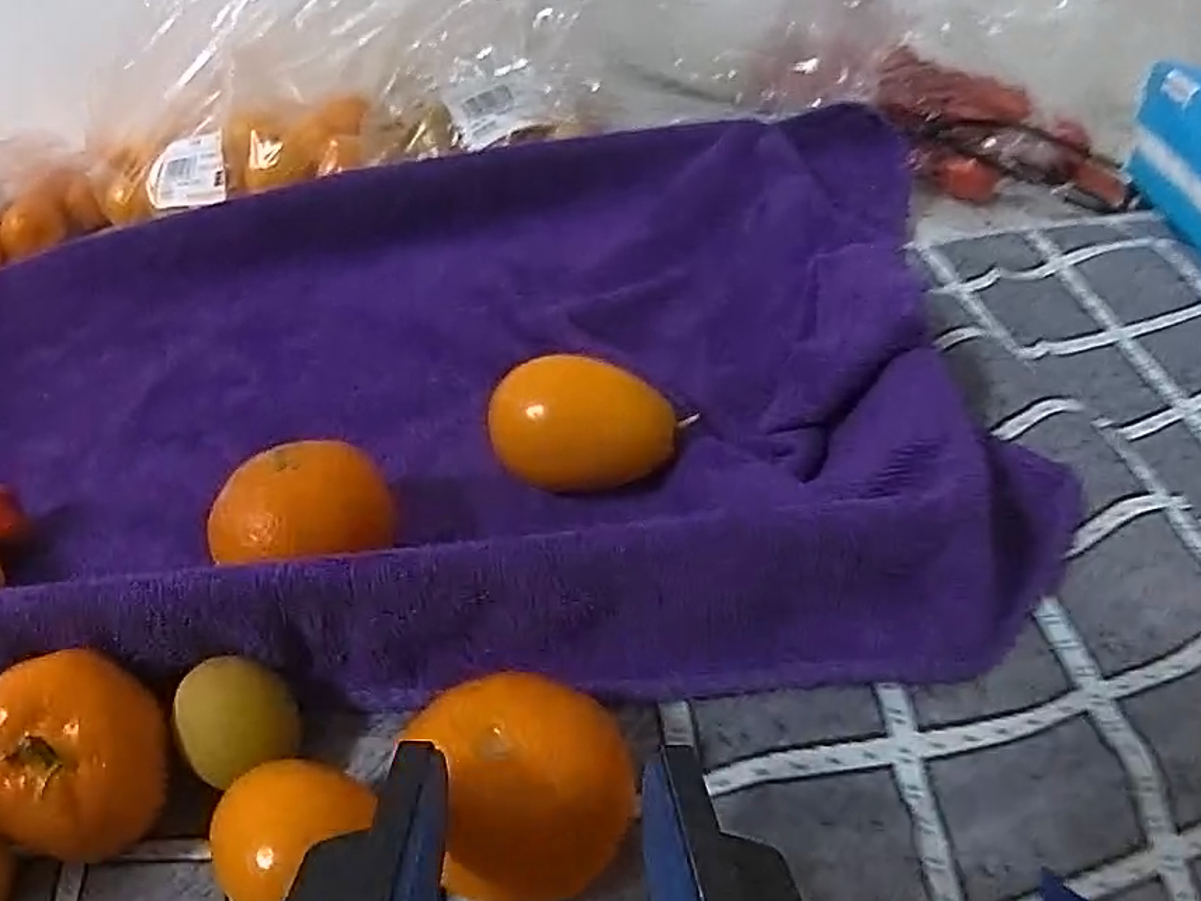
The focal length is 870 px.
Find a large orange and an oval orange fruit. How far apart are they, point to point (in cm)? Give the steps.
Large orange: at (530, 831), depth ≈ 12.7 cm
Oval orange fruit: at (582, 423), depth ≈ 18.8 cm
Gap in the image plane ≈ 7.1 cm
Depth gap = 18.8 - 12.7 = 6.1 cm
Distance = √(gap in the image plane² + depth gap²) = √(7.1² + 6.1²) = 9.4 cm
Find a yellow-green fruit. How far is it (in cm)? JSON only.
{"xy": [235, 718], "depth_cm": 15.3}
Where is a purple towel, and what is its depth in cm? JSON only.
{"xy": [389, 297], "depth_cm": 28.4}
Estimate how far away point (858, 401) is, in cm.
18.5
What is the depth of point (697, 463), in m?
0.194
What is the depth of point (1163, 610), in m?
0.148
